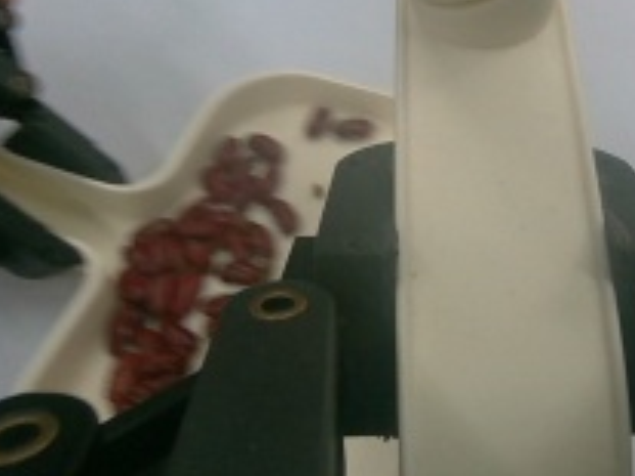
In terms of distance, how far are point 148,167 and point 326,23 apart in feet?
0.352

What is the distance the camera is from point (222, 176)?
0.253 m

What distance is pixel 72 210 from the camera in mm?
245

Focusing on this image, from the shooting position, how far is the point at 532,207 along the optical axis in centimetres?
8.0

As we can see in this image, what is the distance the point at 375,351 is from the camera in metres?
0.080

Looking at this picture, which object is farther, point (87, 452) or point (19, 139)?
point (19, 139)

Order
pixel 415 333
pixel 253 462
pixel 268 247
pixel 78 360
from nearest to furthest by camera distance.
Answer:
pixel 253 462, pixel 415 333, pixel 78 360, pixel 268 247

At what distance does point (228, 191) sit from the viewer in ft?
0.816

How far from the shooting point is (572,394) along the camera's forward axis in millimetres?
70

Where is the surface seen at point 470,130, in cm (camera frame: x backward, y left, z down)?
(-8.7, -2.1, -1.4)

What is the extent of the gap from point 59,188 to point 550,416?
0.204 meters

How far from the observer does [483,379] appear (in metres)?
0.072

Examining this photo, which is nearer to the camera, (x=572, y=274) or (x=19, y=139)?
(x=572, y=274)

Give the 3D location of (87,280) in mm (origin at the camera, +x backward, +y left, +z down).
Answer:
(-223, 70, 13)

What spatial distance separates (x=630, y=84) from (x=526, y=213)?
228mm

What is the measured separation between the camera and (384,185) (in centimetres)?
9.6

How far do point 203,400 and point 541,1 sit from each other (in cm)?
6.8

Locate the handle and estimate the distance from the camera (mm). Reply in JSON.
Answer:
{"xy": [501, 345], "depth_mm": 73}
